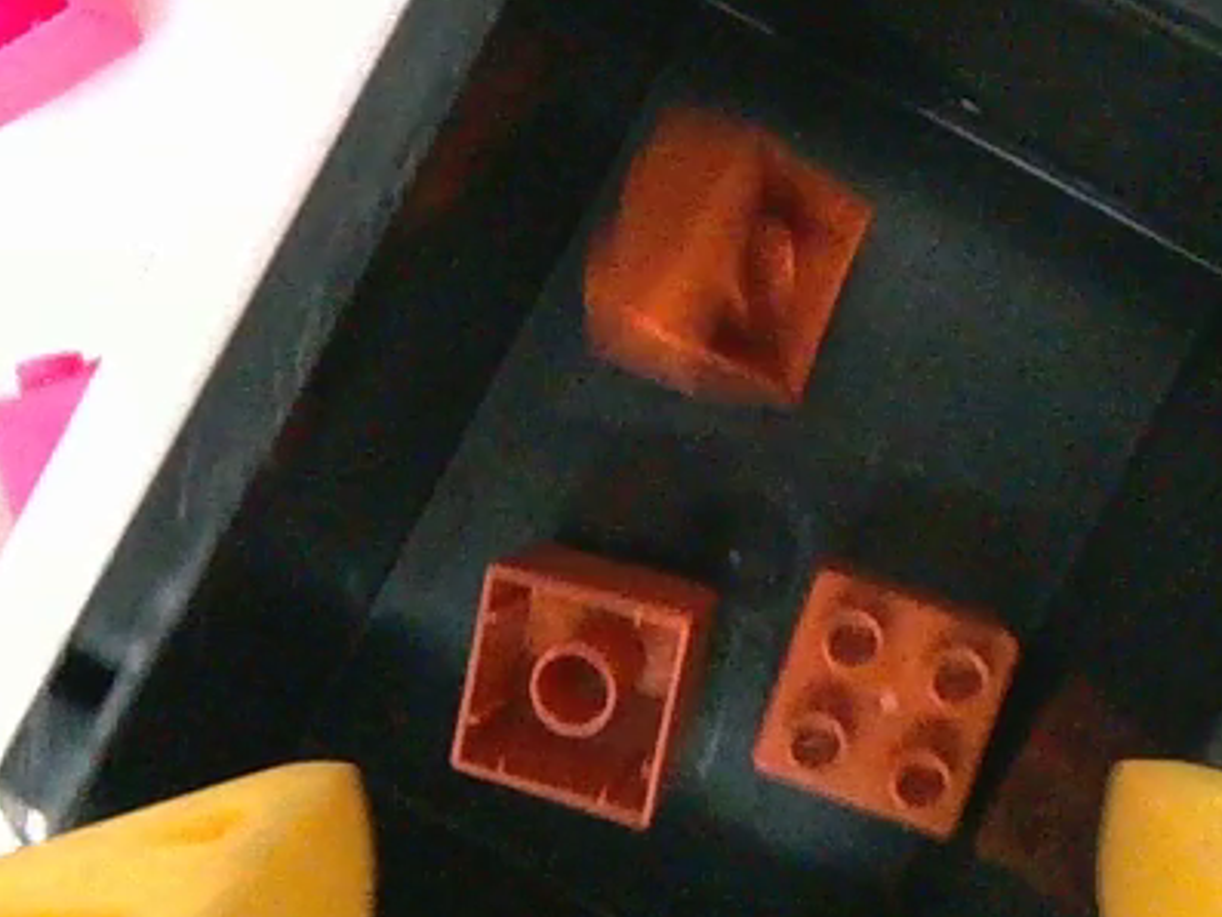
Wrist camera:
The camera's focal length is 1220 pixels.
### The orange-brown lego seen at column 891, row 690: how wide (m)?
About 0.031 m across.

### I want to know how far the orange-brown lego seen at column 891, row 690 is from the black tray seen at column 1211, row 278. Answer in m.
Best guess: 0.084 m.

### Camera distance of the orange-brown lego seen at column 891, row 690 (m)?
That's 0.180 m.

